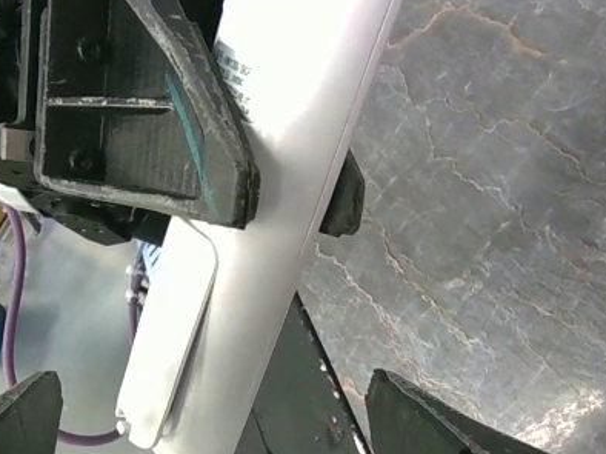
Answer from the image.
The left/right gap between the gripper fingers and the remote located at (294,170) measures 1.8 centimetres to the right.
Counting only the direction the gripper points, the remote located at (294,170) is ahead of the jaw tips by 1.8 centimetres.
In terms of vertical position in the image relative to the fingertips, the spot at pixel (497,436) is further down.
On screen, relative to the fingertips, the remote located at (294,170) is higher.
